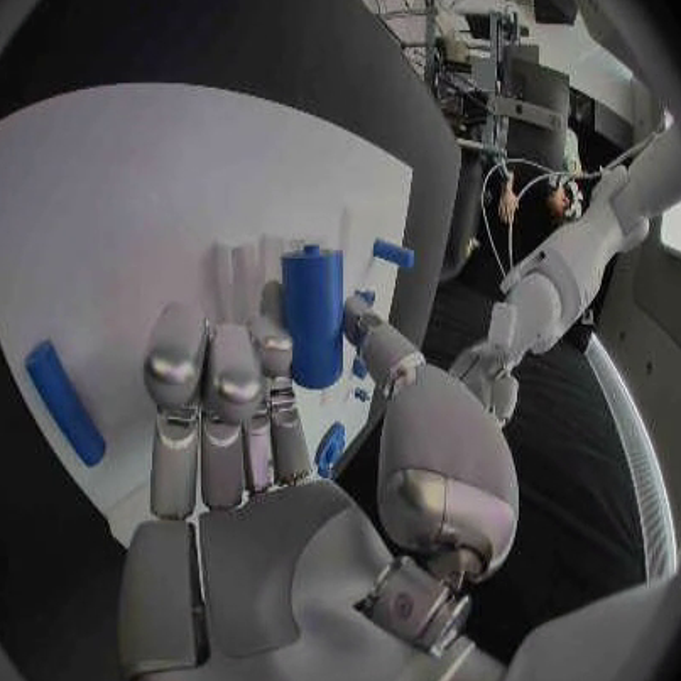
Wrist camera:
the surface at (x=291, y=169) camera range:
128 millimeters
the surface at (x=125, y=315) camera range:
75 millimeters
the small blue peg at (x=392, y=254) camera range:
218 millimeters
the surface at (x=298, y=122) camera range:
119 millimeters
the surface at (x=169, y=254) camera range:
86 millimeters
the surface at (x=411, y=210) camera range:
324 millimeters
